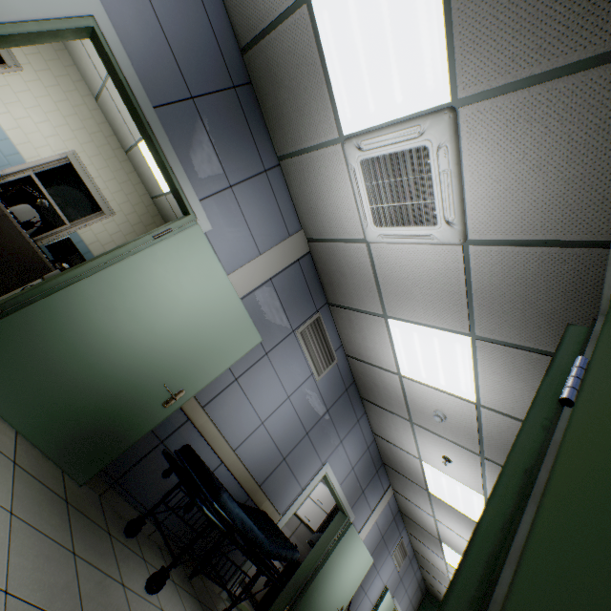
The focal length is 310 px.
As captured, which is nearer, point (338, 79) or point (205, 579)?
point (338, 79)

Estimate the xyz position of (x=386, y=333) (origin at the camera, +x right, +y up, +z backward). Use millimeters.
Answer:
(1029, -359, -3898)

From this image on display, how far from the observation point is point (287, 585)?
206 inches

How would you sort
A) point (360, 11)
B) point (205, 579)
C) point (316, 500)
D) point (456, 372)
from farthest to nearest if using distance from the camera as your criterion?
point (316, 500) → point (205, 579) → point (456, 372) → point (360, 11)

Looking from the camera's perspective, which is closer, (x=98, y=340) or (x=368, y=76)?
(x=368, y=76)

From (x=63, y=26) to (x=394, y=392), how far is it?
5.07 metres

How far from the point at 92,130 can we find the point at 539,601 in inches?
335

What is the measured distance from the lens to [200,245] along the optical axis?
2973 mm

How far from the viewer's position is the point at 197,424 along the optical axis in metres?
3.34

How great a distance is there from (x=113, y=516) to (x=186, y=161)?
3.33 metres

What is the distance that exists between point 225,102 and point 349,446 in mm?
5388

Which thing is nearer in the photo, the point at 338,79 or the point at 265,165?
the point at 338,79

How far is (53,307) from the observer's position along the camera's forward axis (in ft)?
7.61

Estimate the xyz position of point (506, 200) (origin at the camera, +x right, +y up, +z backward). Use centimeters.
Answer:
(141, 73, -214)

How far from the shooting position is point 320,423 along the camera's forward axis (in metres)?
4.82

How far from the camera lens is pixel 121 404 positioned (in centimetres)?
267

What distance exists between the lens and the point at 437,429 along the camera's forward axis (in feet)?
14.1

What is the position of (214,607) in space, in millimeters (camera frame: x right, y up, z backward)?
(-1031, -3417, -3455)

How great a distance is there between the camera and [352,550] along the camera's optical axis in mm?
5859

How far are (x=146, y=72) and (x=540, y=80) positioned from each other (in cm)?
286

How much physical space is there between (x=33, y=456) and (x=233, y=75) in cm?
373

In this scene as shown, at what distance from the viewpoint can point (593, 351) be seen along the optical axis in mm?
904

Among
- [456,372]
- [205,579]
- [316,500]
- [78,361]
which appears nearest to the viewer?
[78,361]
